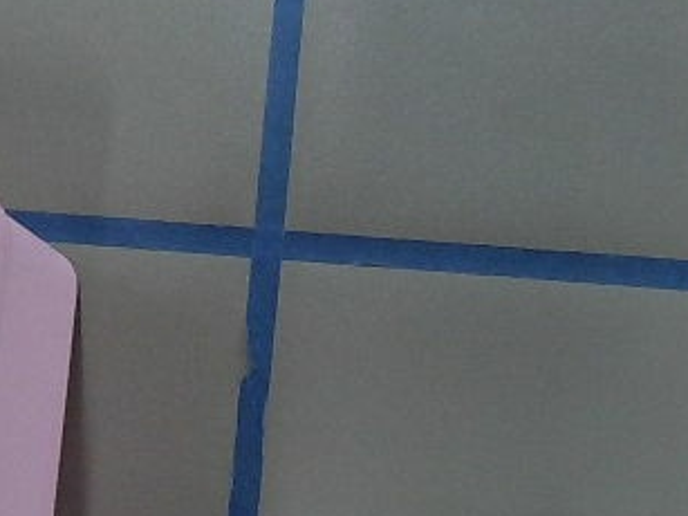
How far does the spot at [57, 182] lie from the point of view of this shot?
359 mm

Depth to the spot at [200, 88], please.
361 mm

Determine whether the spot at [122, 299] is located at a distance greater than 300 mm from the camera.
yes

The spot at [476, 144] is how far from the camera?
358 mm

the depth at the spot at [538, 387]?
349 mm

